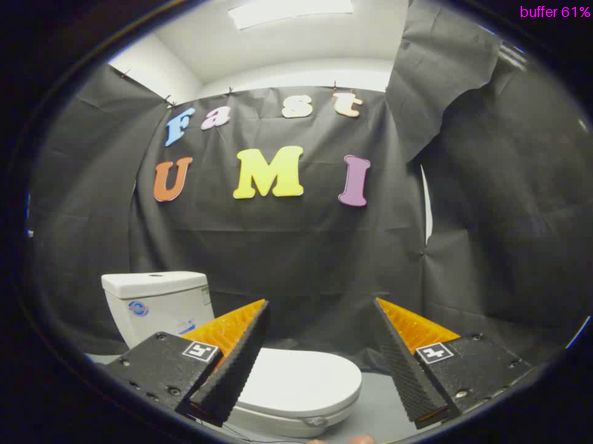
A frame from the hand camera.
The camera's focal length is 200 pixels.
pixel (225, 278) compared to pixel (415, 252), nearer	pixel (415, 252)
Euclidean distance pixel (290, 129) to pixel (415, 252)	100cm
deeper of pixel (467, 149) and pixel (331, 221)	pixel (331, 221)
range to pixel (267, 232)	102cm
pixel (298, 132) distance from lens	102cm
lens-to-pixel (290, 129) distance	103cm
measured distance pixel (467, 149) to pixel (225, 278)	131cm
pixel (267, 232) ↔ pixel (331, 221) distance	33cm
